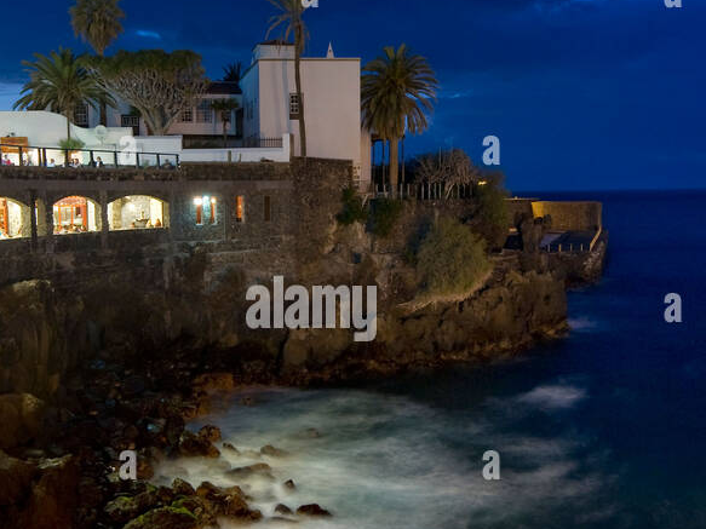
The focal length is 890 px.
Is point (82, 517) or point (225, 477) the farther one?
point (225, 477)

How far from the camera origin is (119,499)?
21.8m

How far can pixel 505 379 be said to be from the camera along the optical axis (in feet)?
136

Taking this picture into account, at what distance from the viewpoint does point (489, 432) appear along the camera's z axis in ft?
108

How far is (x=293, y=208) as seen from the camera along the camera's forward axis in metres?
47.5

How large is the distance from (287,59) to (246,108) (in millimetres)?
6675

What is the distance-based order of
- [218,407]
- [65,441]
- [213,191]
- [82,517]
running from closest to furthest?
[82,517] → [65,441] → [218,407] → [213,191]

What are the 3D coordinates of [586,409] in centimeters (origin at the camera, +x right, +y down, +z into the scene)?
(969, 608, 3696)

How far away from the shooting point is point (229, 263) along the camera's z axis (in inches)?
1769

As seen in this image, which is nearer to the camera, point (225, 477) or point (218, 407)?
point (225, 477)

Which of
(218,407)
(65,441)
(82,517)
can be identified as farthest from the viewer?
(218,407)

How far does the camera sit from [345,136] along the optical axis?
2075 inches

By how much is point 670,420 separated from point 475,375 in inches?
362

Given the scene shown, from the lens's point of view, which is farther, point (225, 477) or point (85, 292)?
point (85, 292)

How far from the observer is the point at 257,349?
41.3 m

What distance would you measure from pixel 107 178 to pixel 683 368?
1162 inches

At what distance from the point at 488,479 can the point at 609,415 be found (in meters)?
10.2

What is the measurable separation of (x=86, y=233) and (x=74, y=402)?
40.2ft

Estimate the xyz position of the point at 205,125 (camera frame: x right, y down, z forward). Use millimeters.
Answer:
(-9987, -9243, 60685)

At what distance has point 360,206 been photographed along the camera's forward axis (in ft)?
162

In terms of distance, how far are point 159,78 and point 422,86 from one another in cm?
1585

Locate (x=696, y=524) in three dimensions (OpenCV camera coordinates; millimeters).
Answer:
(9717, 7375, 24917)

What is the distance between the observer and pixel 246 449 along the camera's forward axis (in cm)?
2848
